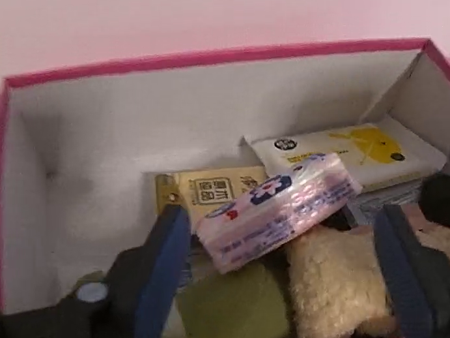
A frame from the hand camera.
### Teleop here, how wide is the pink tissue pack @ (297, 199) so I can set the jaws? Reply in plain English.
I'd put it at 2.8cm.

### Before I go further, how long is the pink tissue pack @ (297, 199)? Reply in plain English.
It comes to about 7.3cm.

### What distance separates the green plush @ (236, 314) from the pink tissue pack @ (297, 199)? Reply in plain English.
5.8cm

